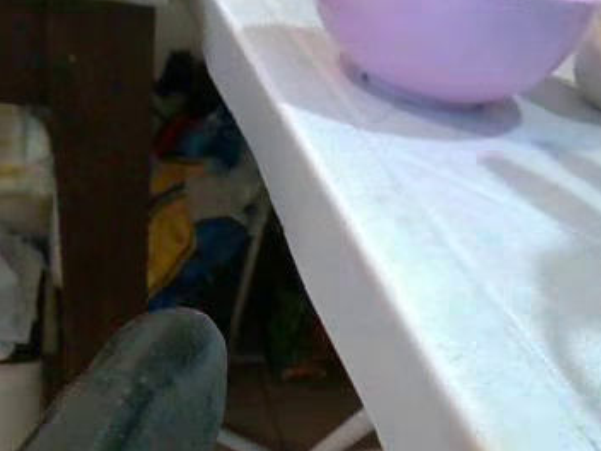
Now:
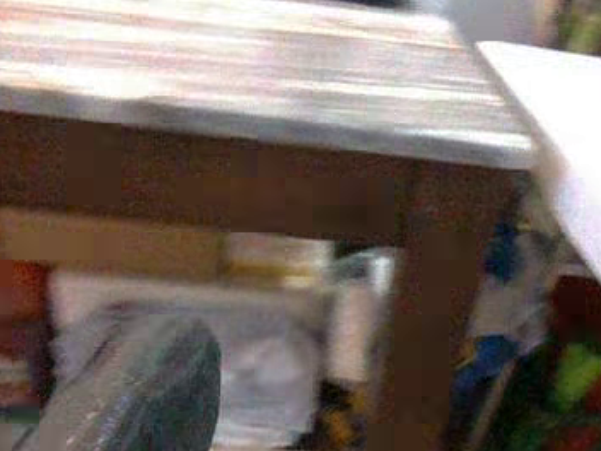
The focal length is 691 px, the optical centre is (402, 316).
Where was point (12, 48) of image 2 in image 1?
out of view
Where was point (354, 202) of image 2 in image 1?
out of view
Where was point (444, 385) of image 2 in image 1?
[136, 258]
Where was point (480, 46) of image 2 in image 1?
out of view
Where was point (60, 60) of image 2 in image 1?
out of view
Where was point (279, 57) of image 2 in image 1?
out of view
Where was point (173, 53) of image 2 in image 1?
out of view
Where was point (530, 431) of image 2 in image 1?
[282, 317]
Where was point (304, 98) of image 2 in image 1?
out of view
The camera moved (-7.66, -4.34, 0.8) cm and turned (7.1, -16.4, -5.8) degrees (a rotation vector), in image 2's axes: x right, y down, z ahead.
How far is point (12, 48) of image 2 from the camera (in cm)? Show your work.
Same point in image 1: out of view, so can't triangulate
Depth ≈ 40.8 cm
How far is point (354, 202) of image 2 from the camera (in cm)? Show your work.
Same point in image 1: out of view, so can't triangulate
Depth ≈ 43.8 cm
